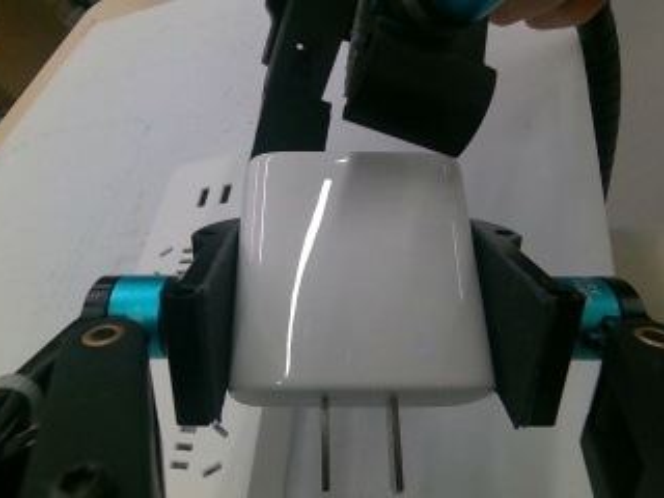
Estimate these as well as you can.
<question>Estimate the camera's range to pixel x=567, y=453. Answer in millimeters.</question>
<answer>Its depth is about 156 millimeters.</answer>
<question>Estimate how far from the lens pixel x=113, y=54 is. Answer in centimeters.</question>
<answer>The camera is 49.1 centimeters from pixel x=113, y=54.</answer>
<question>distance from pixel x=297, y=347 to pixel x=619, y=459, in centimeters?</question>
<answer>Looks like 5.4 centimeters.</answer>
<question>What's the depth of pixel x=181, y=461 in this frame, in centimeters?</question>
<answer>Roughly 16.5 centimeters from the viewpoint.</answer>
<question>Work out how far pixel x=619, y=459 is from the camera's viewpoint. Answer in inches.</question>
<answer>It's about 2.7 inches away.</answer>
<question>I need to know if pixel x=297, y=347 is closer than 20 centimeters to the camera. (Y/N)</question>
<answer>Y</answer>
